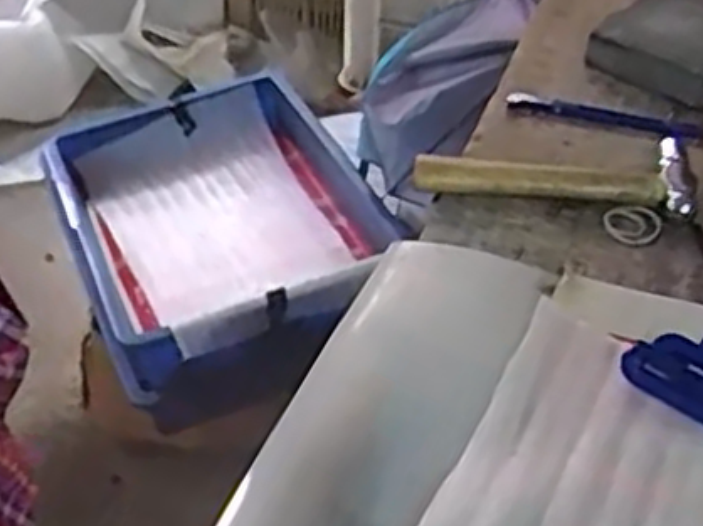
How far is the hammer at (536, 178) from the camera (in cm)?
59.7
